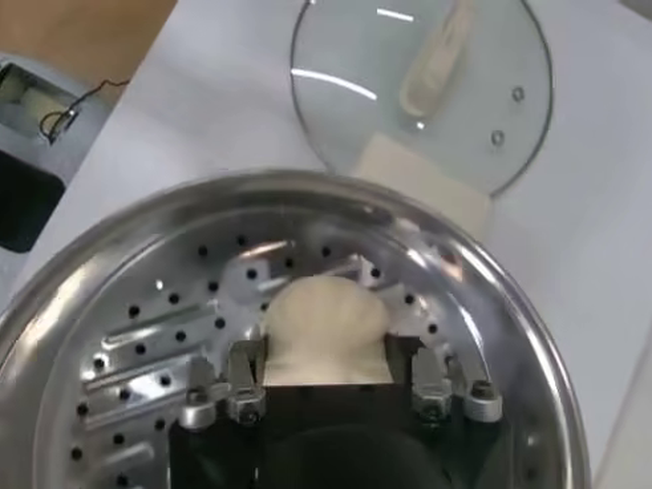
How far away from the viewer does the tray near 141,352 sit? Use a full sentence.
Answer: Relative to the camera, the tray near 141,352 sits at a depth of 26.2 centimeters.
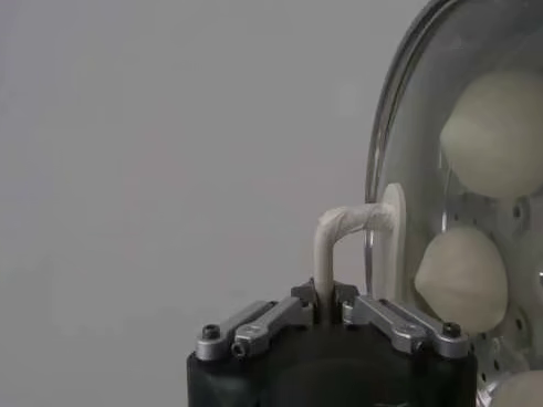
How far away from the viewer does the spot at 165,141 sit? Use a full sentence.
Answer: Relative to the camera, the spot at 165,141 sits at a depth of 53.3 centimeters.
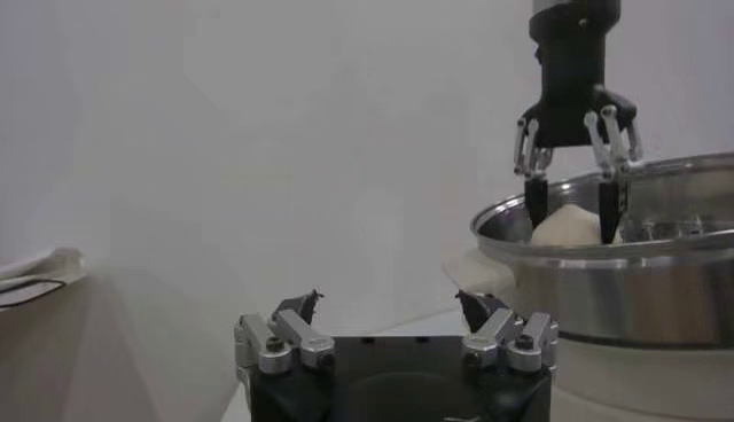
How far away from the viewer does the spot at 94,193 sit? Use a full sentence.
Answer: Relative to the camera, the spot at 94,193 sits at a depth of 61.6 centimeters.
